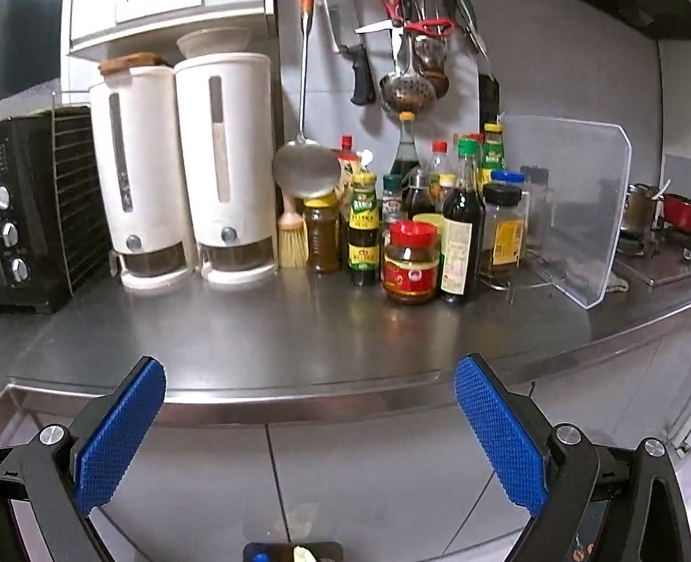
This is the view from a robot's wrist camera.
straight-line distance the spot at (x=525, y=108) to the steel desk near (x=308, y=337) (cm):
86.7
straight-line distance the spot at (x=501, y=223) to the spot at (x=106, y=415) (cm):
53.4
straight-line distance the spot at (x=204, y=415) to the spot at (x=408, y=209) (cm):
47.2
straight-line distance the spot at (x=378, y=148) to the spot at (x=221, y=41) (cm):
38.8
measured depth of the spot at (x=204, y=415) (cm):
34.9
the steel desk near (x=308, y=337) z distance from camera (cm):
46.6
